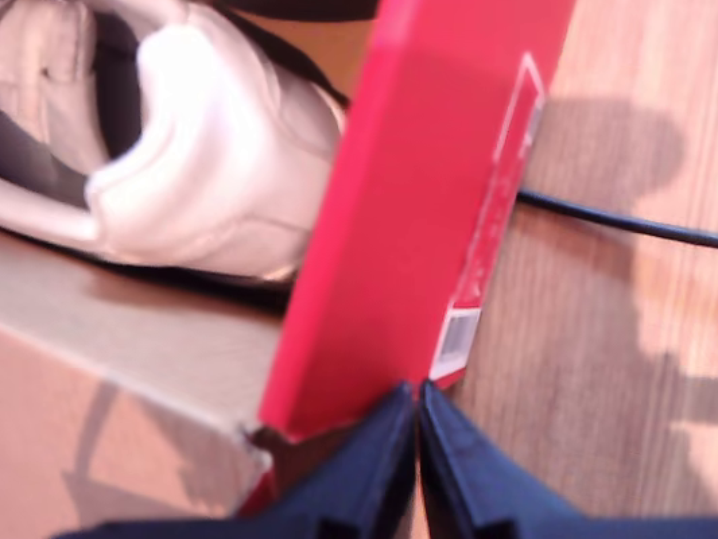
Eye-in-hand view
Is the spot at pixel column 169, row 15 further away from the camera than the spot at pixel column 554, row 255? no
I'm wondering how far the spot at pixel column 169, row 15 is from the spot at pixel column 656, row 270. about 15.0 centimetres
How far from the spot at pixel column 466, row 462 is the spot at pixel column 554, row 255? about 11.8 centimetres
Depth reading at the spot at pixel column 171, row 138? about 12.8 centimetres
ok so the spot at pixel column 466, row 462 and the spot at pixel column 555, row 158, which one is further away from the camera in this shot the spot at pixel column 555, row 158
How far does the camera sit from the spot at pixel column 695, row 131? about 17.9 centimetres
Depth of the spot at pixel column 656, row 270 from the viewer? about 18.2 centimetres
